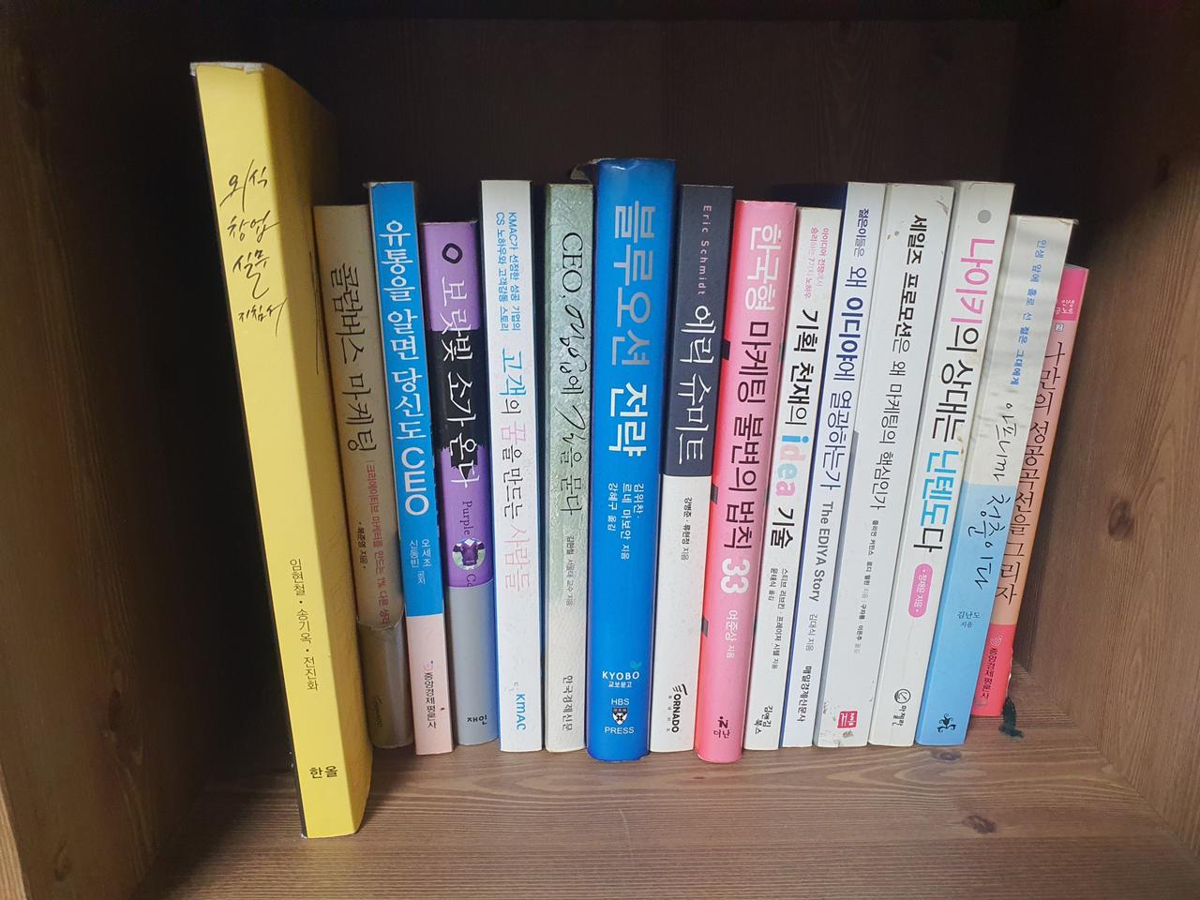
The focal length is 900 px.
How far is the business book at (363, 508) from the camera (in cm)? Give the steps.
Endpoints: (339, 205), (397, 747)
Physical span ~ 25.0 cm
Span in pixels = sqrt((397 - 339)**2 + (747 - 205)**2) = 545 px
Distance = focal length * physical span / span in pixels = 900 * 25.0 / 545 = 41.3 cm
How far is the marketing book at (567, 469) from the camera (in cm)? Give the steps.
Endpoints: (567, 184), (567, 753)
Physical span ~ 26.1 cm
Span in pixels = 753 - 184 = 569 px
Distance = focal length * physical span / span in pixels = 900 * 26.1 / 569 = 41.3 cm
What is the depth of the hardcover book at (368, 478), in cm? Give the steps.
Endpoints: (341, 206), (389, 749)
Physical span ~ 25.0 cm
Span in pixels = sqrt((389 - 341)**2 + (749 - 206)**2) = 545 px
Distance = focal length * physical span / span in pixels = 900 * 25.0 / 545 = 41.3 cm
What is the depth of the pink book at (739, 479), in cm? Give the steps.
Endpoints: (768, 200), (715, 762)
Physical span ~ 25.6 cm
Span in pixels = sqrt((768 - 715)**2 + (762 - 200)**2) = 564 px
Distance = focal length * physical span / span in pixels = 900 * 25.6 / 564 = 40.9 cm
